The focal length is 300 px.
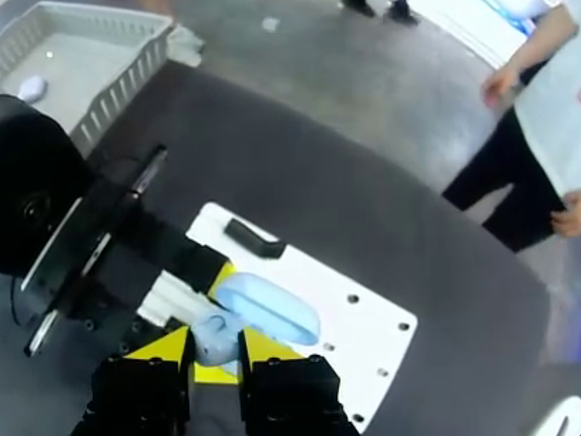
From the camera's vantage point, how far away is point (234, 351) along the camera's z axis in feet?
0.387

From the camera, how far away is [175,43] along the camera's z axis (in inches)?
50.69

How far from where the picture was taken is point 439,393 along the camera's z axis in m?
0.317

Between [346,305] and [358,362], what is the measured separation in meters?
0.068

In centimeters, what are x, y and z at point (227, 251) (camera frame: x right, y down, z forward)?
(-6.7, 3.6, 31.4)

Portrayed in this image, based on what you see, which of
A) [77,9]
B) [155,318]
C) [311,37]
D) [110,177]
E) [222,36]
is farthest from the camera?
[311,37]

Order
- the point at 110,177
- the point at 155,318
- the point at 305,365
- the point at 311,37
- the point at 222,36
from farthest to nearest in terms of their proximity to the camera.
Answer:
1. the point at 311,37
2. the point at 222,36
3. the point at 155,318
4. the point at 110,177
5. the point at 305,365

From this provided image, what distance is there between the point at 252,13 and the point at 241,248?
1.747 m

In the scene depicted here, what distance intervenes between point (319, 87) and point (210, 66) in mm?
544

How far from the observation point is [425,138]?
1.422 metres

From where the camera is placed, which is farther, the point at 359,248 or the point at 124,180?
the point at 359,248

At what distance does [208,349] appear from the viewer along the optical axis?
11.5 cm

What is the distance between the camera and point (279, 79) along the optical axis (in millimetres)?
1352

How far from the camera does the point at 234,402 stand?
27.1cm

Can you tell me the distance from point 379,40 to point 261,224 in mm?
1844

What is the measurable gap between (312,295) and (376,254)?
9.8cm

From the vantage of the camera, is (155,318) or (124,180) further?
(155,318)

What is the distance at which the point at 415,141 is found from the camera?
1.399 metres

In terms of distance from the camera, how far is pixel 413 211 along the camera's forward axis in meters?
0.389

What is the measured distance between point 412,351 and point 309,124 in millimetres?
322

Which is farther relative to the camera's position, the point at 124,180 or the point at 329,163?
the point at 329,163

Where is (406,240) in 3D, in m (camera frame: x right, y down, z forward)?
(0.152, 0.027, 0.373)

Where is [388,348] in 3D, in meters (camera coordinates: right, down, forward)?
(0.120, 0.149, 0.318)
